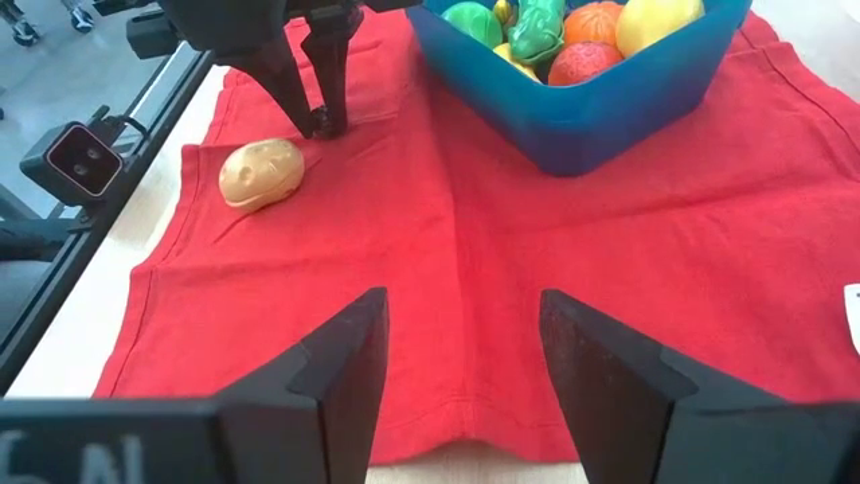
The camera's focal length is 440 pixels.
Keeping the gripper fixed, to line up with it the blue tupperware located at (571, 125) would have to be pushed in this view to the left.
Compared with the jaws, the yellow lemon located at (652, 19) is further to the right in the image.
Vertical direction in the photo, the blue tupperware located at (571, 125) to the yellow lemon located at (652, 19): up.
